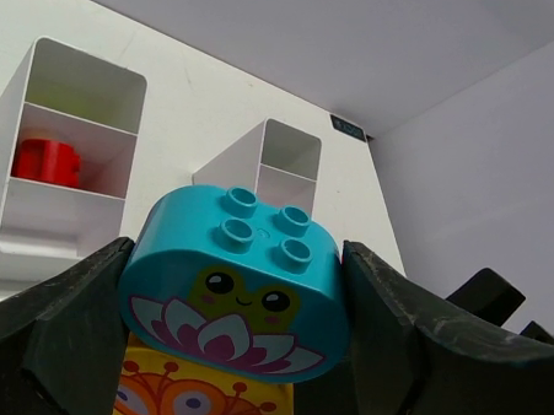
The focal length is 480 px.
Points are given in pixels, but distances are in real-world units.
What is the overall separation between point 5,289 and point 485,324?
401 millimetres

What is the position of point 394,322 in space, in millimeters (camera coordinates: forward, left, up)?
(90, -22, -21)

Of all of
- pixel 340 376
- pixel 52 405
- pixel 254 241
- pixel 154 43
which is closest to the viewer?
pixel 52 405

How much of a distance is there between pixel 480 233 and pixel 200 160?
0.53 m

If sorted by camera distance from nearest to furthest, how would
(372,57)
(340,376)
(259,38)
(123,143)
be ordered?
(340,376) → (123,143) → (259,38) → (372,57)

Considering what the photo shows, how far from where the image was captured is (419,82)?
87.4cm

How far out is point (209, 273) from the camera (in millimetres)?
115

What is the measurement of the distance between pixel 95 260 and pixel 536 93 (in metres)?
0.89

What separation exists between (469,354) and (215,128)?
61.5 centimetres

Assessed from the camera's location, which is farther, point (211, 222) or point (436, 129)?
point (436, 129)

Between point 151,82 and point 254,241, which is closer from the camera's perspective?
point 254,241

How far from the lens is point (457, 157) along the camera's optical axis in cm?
91.4

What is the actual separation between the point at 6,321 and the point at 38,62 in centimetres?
33.7

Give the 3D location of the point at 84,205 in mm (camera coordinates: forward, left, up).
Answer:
(385, 157, 2)

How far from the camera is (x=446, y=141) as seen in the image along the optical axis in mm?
934

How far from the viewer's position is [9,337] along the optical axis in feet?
0.24

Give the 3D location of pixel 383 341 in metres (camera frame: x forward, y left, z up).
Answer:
(0.098, -0.021, -0.027)

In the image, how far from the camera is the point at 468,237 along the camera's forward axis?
876 mm

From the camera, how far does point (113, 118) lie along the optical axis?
0.43 meters

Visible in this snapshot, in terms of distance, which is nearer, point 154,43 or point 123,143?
point 123,143

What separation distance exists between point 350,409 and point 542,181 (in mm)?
747

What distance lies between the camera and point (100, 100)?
413mm

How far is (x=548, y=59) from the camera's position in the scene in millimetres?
829
